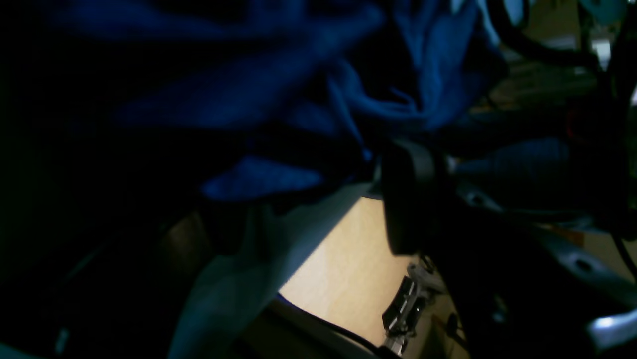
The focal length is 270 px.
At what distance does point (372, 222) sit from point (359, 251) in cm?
16.5

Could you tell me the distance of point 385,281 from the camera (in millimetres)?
1445

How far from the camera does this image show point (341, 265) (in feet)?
3.891

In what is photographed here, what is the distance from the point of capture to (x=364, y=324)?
1.327 metres

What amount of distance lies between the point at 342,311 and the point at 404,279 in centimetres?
55.3

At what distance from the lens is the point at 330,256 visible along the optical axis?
1130 mm

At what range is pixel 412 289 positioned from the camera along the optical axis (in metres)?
1.617

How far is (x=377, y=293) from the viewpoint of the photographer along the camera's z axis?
1.396m

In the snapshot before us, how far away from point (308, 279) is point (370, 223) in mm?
432

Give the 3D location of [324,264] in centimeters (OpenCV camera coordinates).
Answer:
(0.1, 33.3, 110.7)

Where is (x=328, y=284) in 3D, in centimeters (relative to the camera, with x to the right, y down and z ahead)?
(2.0, 42.8, 113.5)

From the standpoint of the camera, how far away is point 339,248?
116.9 cm

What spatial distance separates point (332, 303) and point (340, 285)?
0.267ft

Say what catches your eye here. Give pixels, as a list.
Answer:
- shirt (279, 100)

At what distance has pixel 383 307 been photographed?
145.1 cm
